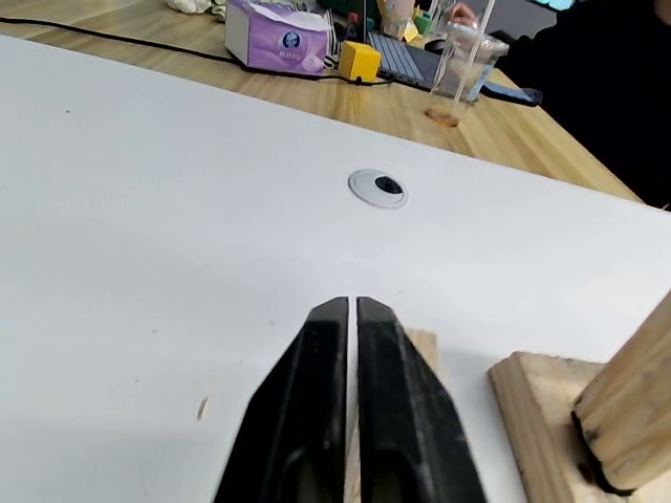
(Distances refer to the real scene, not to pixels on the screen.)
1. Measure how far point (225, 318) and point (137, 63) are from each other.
16 inches
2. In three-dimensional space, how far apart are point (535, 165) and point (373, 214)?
14 inches
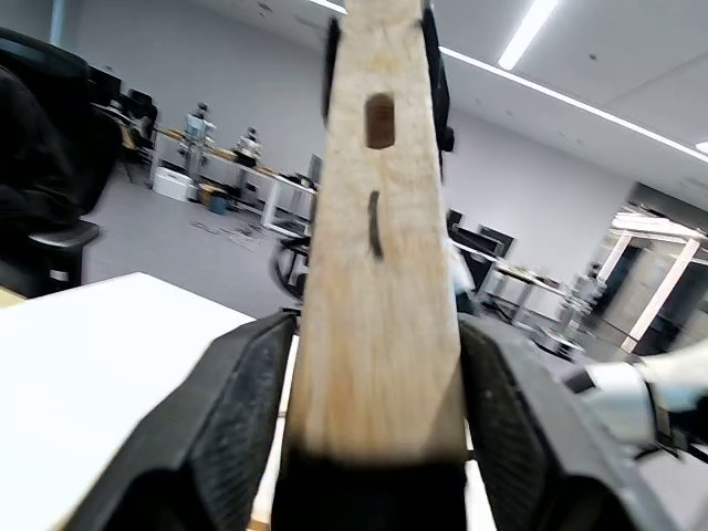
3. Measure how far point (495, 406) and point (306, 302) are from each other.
2 inches
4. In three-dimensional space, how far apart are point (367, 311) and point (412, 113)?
3 inches
